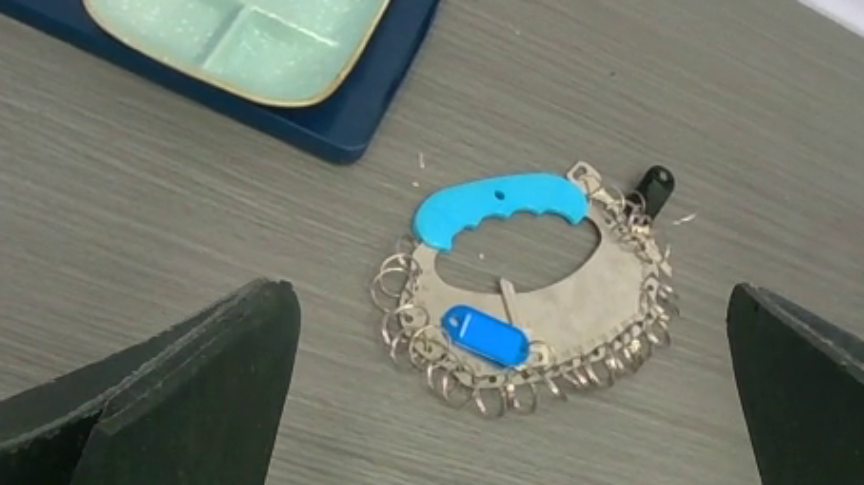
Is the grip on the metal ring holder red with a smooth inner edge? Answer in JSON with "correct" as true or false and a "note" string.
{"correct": false, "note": "The grip is light blue, and its inner edge is wavy with finger grooves."}
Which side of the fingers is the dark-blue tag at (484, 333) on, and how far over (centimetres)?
1.9 cm to the left to line up with the dark-blue tag at (484, 333).
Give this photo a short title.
Key Ring Holder Between Gripper Fingers
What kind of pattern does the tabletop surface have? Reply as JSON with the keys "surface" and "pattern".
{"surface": "tabletop", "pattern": "fine streaks, like wood grain"}
